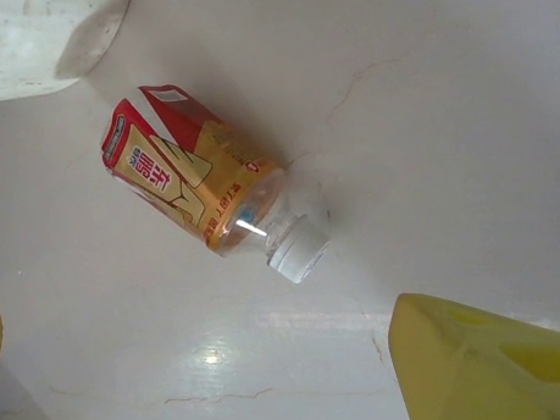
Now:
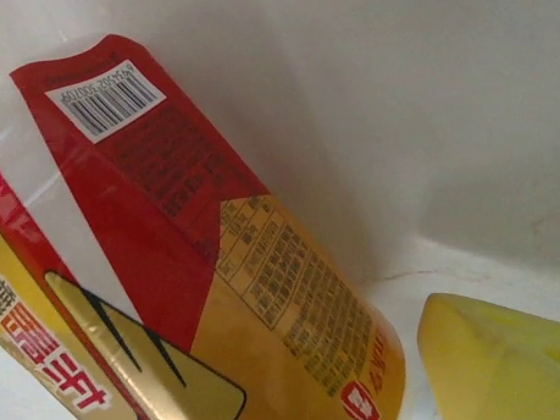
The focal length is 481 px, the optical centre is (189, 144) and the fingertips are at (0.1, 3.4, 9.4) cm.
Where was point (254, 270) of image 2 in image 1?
[214, 133]
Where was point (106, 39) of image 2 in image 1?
[166, 85]
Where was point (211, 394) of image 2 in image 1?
[201, 166]
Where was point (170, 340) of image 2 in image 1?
[187, 150]
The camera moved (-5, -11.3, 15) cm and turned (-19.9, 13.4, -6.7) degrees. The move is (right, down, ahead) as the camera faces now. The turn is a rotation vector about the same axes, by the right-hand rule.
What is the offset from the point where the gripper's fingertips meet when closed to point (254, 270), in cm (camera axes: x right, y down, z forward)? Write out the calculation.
Match in image 1: (214, 133)
Lens distortion: small
With the camera's turn undone = (214, 133) rotated by (19.9, -13.4, 6.7) degrees = (109, -48)
Disparity in y = -48 - 270 = -318 px
Pixels from centre = -48 - 144 = -192 px
Depth = (focal length * move down - pixels from centre * move ahead) / disparity = (481 * (-11.3) - (-192) * 15) / (-318) = (-5435.3 - (-2880)) / (-318) = -2555.3 / (-318) = 8.0 cm
Right of the camera = (x - centre x) * depth / focal length = (254 - 189) * 8.0 / 481 = 1.1 cm
Down from the camera = (y - centre y) * depth / focal length = (270 - 144) * 8.0 / 481 = 2.1 cm
From the fingertips = (right, down, depth) - fingertips = (1.1, 2.1, 8.0) - (0.1, 3.4, 9.4) = (1.0, -1.3, -1.4) cm
Would the fingertips close on that exact spot? maybe
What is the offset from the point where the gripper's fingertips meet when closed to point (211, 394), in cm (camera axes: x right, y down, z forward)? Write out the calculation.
Match in image 1: (201, 166)
Lens distortion: small
With the camera's turn undone = (201, 166) rotated by (19.9, -13.4, 6.7) degrees = (91, -13)
Disparity in y = -13 - 394 = -407 px
Pixels from centre = -13 - 144 = -157 px
Depth = (focal length * move down - pixels from centre * move ahead) / disparity = (481 * (-11.3) - (-157) * 15) / (-407) = (-5435.3 - (-2355)) / (-407) = -3080.3 / (-407) = 7.6 cm
Right of the camera = (x - centre x) * depth / focal length = (211 - 189) * 7.6 / 481 = 0.3 cm
Down from the camera = (y - centre y) * depth / focal length = (394 - 144) * 7.6 / 481 = 4.0 cm
From the fingertips = (right, down, depth) - fingertips = (0.3, 4.0, 7.6) - (0.1, 3.4, 9.4) = (0.2, 0.6, -1.8) cm
Would the fingertips close on that exact spot? yes
